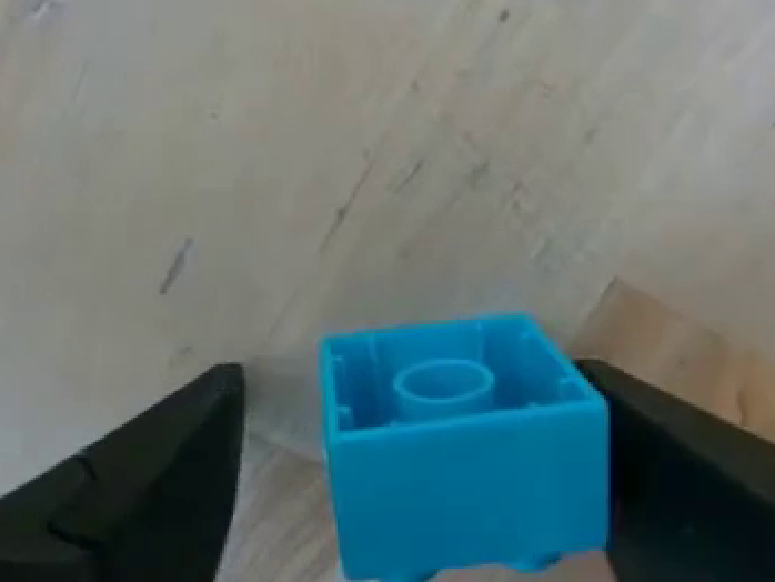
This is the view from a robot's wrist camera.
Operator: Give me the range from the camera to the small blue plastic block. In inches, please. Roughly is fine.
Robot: Depth: 3 inches.
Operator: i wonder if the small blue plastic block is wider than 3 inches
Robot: no
